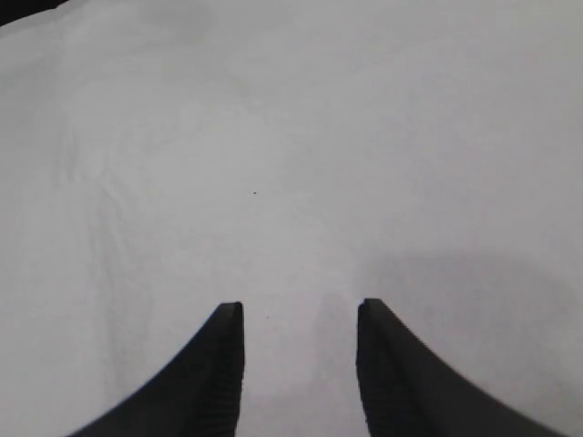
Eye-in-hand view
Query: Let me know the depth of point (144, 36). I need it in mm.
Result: The depth is 409 mm.
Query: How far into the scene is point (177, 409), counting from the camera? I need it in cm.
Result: It's 7.3 cm away.
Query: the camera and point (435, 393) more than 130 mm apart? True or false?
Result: False
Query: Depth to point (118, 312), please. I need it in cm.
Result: Roughly 23.4 cm.
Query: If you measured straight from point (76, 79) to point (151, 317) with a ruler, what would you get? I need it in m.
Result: Close to 0.247 m.
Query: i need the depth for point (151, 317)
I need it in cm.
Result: About 22.9 cm from the camera.
